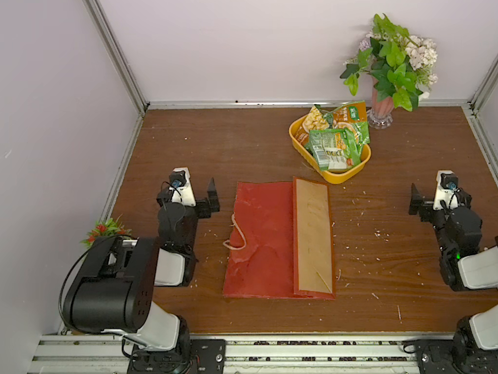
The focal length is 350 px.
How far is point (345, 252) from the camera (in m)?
0.901
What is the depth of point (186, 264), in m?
0.705
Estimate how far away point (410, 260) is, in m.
0.888
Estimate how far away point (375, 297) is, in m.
0.831
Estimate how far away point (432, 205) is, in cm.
82.3
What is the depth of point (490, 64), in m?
1.137
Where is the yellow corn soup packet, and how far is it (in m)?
(315, 119), 1.080 m
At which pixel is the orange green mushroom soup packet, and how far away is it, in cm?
(353, 117), 105.3 cm
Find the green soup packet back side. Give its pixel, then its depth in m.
(333, 150), 1.030 m
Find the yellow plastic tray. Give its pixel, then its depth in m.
(334, 177), 0.996 m
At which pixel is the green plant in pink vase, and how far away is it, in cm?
(399, 63), 90.3 cm
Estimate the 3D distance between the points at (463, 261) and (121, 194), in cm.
90.1
